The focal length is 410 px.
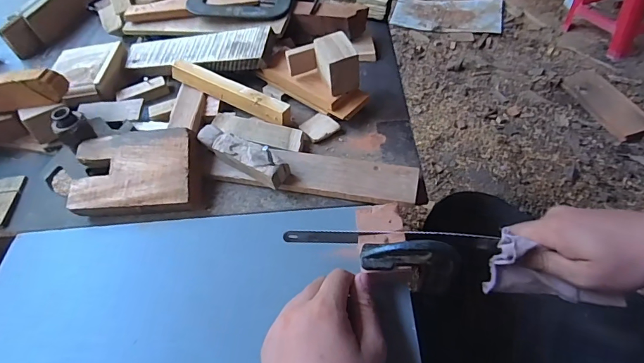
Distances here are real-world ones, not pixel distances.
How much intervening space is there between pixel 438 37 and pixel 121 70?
1.689 meters

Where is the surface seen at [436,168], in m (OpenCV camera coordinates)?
(0.391, -0.046, 1.379)

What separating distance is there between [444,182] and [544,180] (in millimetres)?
303

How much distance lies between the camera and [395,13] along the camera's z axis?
6.826 feet

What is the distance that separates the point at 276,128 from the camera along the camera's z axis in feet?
1.608

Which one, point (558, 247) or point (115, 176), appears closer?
point (558, 247)

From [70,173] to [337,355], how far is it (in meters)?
0.386

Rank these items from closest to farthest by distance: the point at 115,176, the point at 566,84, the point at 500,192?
the point at 115,176 < the point at 500,192 < the point at 566,84

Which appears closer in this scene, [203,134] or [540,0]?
[203,134]

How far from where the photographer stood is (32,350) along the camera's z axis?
1.196 feet

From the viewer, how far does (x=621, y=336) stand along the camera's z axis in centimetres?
43.5

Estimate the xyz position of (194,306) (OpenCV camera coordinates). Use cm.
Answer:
(-12.0, 11.8, 38.8)

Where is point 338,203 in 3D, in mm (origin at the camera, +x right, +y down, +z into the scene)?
(18, 23, 432)

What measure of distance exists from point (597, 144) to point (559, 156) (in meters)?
0.158

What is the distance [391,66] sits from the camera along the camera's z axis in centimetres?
57.7

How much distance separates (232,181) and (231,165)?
0.058ft

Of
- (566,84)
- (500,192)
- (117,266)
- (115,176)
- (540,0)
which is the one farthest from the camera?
(540,0)

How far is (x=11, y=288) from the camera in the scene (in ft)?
1.313

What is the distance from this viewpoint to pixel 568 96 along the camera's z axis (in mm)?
1521

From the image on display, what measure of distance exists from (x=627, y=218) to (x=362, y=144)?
0.874 ft

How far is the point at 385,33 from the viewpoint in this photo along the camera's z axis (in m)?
0.630

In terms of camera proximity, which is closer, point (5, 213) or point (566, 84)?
point (5, 213)

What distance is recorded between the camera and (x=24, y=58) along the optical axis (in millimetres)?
684
